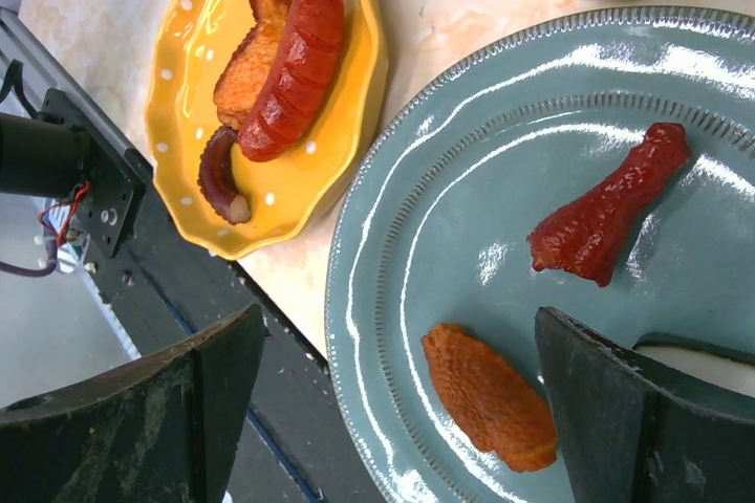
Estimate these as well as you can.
Tell me: which way should the gripper move sideways to line up with the red sausage at pixel x=290, y=99, left or right?
1: right
2: left
Answer: 2
Toward which side of the frame must the red sausage at pixel x=290, y=99 be moved to get to the grey-blue plate at pixel x=525, y=123? Pick left or right.
1: left
2: right
Answer: 2
